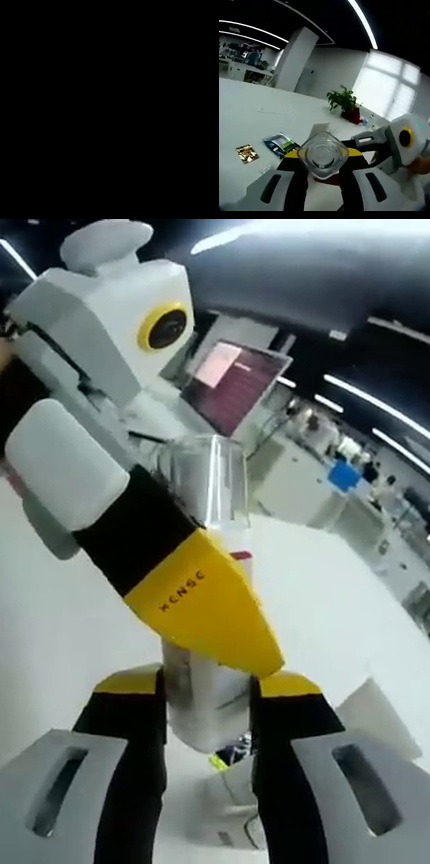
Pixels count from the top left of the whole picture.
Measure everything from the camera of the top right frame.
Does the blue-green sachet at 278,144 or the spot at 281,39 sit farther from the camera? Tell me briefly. the spot at 281,39
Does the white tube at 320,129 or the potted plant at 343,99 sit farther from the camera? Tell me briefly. the potted plant
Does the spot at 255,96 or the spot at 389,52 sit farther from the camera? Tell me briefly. the spot at 389,52
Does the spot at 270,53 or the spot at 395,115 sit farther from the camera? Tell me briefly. the spot at 270,53
